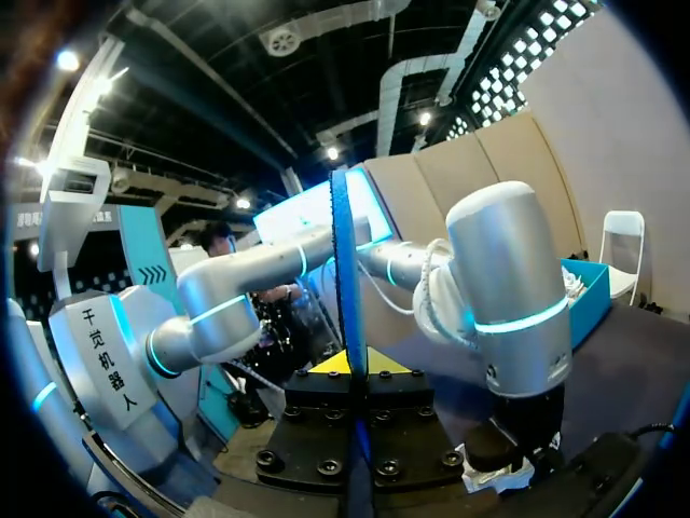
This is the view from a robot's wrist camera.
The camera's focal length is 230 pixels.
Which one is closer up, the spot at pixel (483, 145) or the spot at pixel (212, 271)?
The spot at pixel (212, 271).
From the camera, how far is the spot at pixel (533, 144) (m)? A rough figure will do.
Estimated at 1.73 meters.
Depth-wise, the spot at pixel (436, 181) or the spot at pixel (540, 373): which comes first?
The spot at pixel (540, 373), by the look of it.
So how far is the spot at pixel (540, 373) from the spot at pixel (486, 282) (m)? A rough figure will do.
Looks like 0.10 meters.
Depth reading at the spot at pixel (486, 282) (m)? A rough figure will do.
The depth is 0.16 meters.
